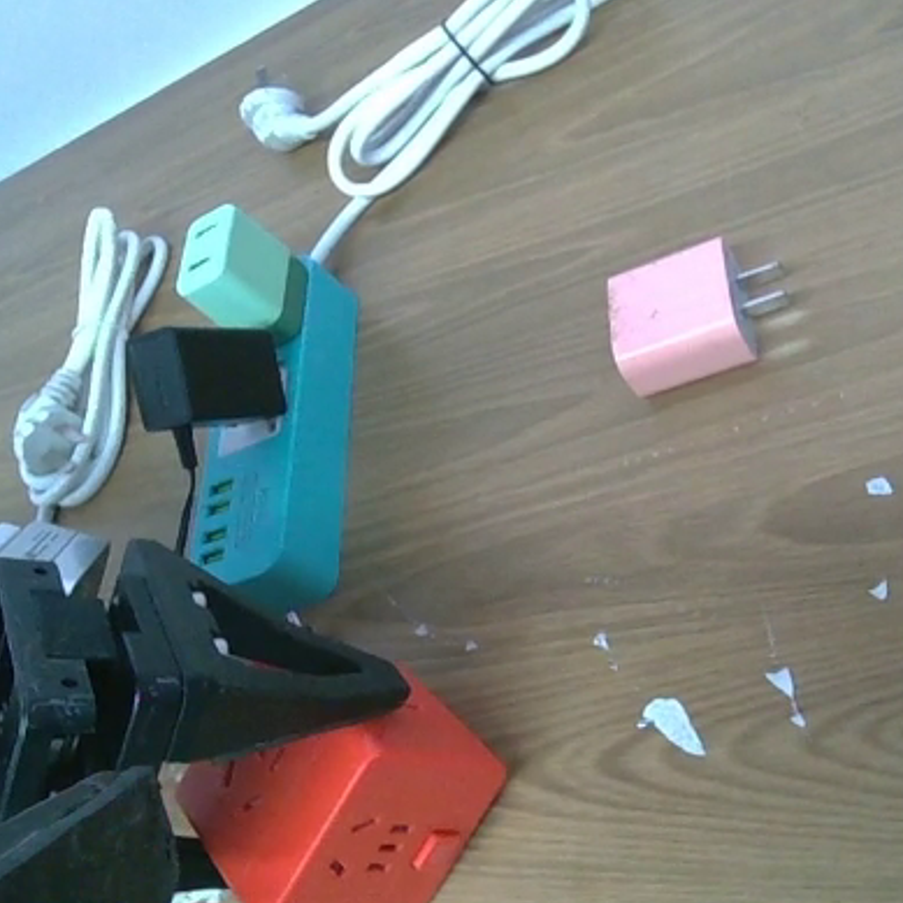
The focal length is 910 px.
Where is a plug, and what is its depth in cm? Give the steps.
Position in the image: (685, 312)
Edge pixels: (677, 253), (717, 372)
Apparent size = sqrt((717 - 677)**2 + (372 - 253)**2) = 126 px
Actual size ~ 4.2 cm
Depth = focal length * actual size / apparent size = 910 * 4.2 / 126 = 30.3 cm
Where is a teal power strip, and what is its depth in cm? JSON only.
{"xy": [268, 516], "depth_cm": 34.0}
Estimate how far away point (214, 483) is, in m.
0.36
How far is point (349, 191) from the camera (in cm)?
43.9
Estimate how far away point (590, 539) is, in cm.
30.5
